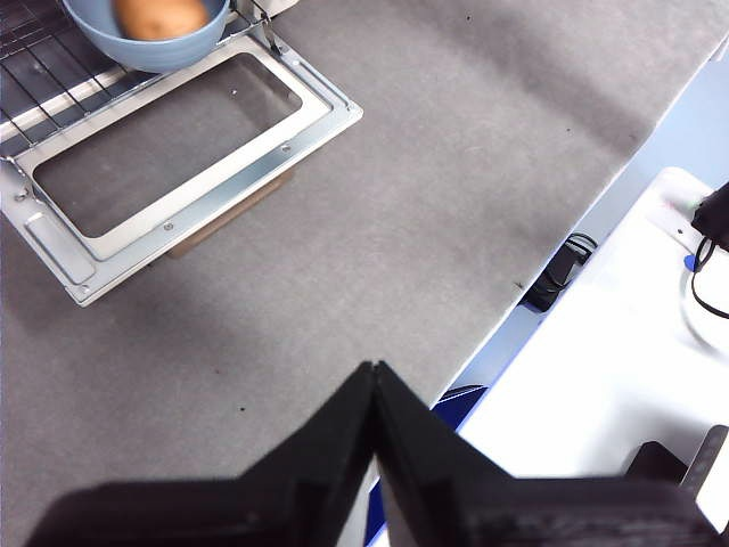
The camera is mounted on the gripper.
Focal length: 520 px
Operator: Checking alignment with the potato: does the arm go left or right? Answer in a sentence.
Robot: In the photo, the potato is found to the left of the gripper.
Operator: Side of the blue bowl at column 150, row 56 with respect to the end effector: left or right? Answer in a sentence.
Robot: To bring the tool in line with the blue bowl, nudge it left.
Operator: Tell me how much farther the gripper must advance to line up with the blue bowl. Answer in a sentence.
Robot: The blue bowl lies ahead of the gripper tips, along the gripper axis, by 33.1 cm.
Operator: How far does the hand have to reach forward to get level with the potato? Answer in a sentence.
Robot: The approach-axis offset between the TCP and the potato is 36.7 cm.
